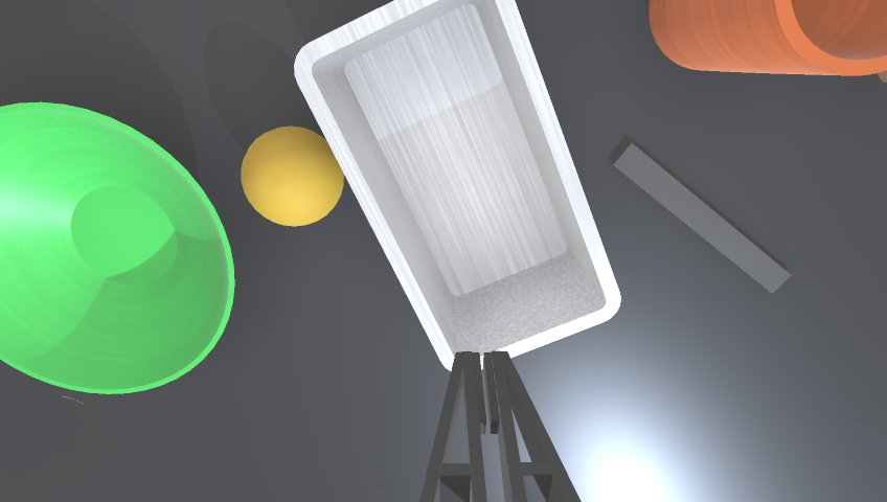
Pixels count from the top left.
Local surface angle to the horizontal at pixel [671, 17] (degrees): 89
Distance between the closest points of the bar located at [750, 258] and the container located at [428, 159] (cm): 2.6
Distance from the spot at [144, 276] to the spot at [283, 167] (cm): 10.6
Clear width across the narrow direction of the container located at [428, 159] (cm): 5.8
